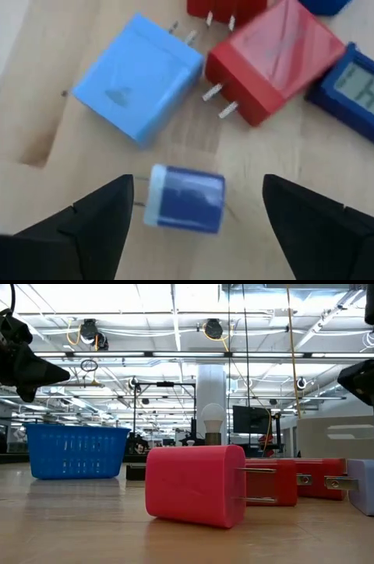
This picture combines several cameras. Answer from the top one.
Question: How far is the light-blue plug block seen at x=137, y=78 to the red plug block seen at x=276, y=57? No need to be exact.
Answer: About 7 cm.

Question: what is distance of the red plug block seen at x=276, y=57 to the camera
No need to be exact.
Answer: About 12 cm.

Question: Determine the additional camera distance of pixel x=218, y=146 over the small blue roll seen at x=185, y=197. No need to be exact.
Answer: About 4 cm.

